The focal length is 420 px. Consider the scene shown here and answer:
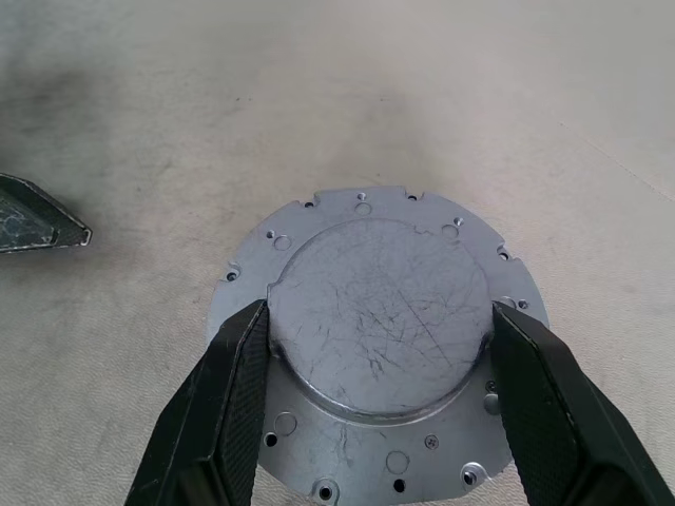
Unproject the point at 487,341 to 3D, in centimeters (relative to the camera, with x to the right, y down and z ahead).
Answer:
(3.6, 2.1, 9.6)

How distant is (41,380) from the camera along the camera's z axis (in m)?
0.136

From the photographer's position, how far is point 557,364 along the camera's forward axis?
74mm

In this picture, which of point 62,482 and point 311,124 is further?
point 311,124

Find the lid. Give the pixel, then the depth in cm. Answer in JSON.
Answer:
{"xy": [380, 305], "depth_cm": 9.9}

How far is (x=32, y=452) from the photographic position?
0.126m

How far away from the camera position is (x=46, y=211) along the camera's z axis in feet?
0.473

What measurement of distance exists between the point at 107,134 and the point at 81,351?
0.104 metres

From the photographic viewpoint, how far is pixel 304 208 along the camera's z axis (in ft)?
0.402

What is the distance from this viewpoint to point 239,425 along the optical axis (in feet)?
0.235

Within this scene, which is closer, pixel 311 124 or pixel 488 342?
pixel 488 342

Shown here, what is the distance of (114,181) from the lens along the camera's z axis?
0.178 metres

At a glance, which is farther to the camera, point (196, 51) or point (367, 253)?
point (196, 51)

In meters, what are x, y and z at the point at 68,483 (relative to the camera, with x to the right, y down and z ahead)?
(-0.078, 0.069, 0.123)

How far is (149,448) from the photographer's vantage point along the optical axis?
0.205 ft

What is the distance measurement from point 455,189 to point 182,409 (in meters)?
0.147

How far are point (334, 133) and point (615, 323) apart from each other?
13.7 centimetres

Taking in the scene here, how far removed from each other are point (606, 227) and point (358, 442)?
148 millimetres
